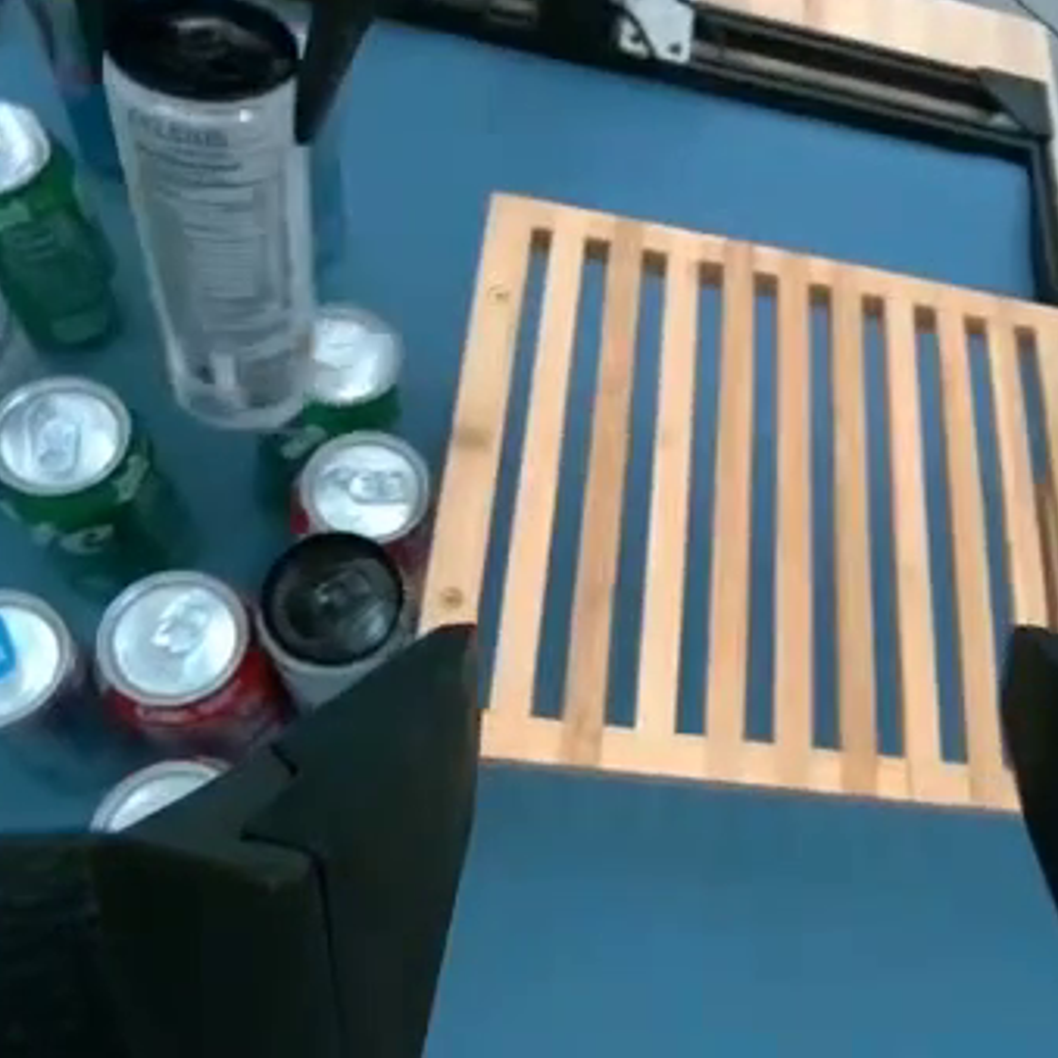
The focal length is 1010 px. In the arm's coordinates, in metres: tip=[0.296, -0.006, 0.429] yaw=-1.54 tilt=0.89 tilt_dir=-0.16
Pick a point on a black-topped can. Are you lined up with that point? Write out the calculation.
Black-topped can: pixel (335, 610)
Spot straight below the gripper: (482, 964)
Offset right in the picture ≈ -0.076 m
Offset up in the picture ≈ 0.110 m
Picture right, in the arm's axes = (cos(yaw), sin(yaw)) = (cos(-1.54), sin(-1.54)) = (0.031, -1.000)
Picture up, in the arm's axes = (-sin(yaw), cos(yaw)) = (1.000, 0.031)
Move = offset right × picture right + offset up × picture up = -0.076 × (0.031, -1.000) + 0.110 × (1.000, 0.031) = (0.108, 0.079) m
Goal = tip + move = (0.296, -0.006) + (0.108, 0.079) = (0.404, 0.073) m
Length of the move = √(0.108² + 0.079²) = 0.134 m
Lined up (within 0.02 m)? 0.134 ≥ 0.02, so no
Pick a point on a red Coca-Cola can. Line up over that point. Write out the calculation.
Red Coca-Cola can: pixel (185, 666)
Spot straight below the gripper: (482, 964)
Offset right in the picture ≈ -0.130 m
Offset up in the picture ≈ 0.093 m
Picture right, in the arm's axes = (cos(yaw), sin(yaw)) = (cos(-1.54), sin(-1.54)) = (0.031, -1.000)
Picture up, in the arm's axes = (-sin(yaw), cos(yaw)) = (1.000, 0.031)
Move = offset right × picture right + offset up × picture up = -0.130 × (0.031, -1.000) + 0.093 × (1.000, 0.031) = (0.089, 0.133) m
Goal = tip + move = (0.296, -0.006) + (0.089, 0.133) = (0.385, 0.127) m
Length of the move = √(0.089² + 0.133²) = 0.160 m
Lined up before moving (within 0.02 m)? 0.160 ≥ 0.02, so no
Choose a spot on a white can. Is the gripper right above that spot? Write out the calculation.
White can: pixel (198, 48)
Spot straight below the gripper: (482, 964)
Offset right in the picture ≈ -0.127 m
Offset up in the picture ≈ 0.225 m
Picture right, in the arm's axes = (cos(yaw), sin(yaw)) = (cos(-1.54), sin(-1.54)) = (0.031, -1.000)
Picture up, in the arm's axes = (-sin(yaw), cos(yaw)) = (1.000, 0.031)
Move = offset right × picture right + offset up × picture up = -0.127 × (0.031, -1.000) + 0.225 × (1.000, 0.031) = (0.221, 0.134) m
Goal = tip + move = (0.296, -0.006) + (0.221, 0.134) = (0.517, 0.128) m
Length of the move = √(0.221² + 0.134²) = 0.258 m
Lined up (within 0.02 m)? 0.258 ≥ 0.02, so no
